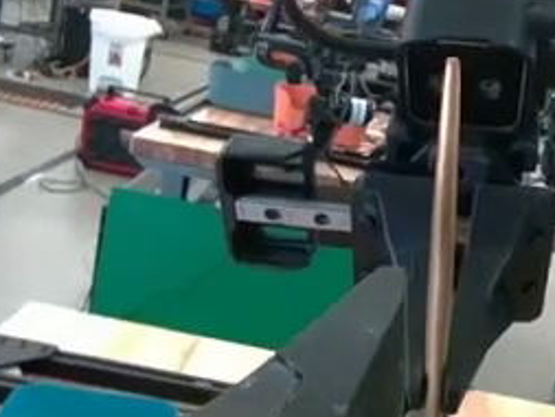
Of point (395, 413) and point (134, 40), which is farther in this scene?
point (134, 40)

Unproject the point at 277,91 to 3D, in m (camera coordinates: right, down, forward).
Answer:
(0.007, -0.328, 2.014)

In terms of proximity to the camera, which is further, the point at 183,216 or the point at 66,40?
the point at 66,40

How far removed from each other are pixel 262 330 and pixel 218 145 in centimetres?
44.5

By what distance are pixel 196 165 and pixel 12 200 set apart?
6.761 ft

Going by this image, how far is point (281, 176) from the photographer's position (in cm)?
28.7

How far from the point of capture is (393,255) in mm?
242

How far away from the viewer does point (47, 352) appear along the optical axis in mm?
759

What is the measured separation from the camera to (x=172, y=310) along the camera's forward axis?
5.813 feet

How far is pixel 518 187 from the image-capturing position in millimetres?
241

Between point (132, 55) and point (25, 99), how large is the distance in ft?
2.470

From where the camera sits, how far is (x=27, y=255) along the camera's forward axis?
3015 mm

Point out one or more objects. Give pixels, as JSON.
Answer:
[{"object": "gold handle", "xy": [437, 303]}]

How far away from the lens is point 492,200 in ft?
0.789

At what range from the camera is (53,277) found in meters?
2.892

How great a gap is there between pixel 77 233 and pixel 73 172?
80.1 centimetres

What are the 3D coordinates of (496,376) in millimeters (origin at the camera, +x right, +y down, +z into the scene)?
(784, 606, 2476)

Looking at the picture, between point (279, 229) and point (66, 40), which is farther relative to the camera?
point (66, 40)
